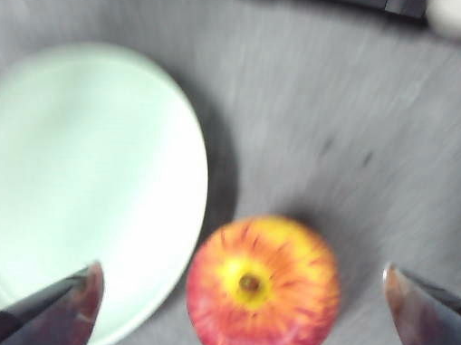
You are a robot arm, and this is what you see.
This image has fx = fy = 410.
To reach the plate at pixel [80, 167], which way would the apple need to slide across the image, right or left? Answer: Left.
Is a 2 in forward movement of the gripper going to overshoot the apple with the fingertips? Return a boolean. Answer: True
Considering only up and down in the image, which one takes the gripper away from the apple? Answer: Up.
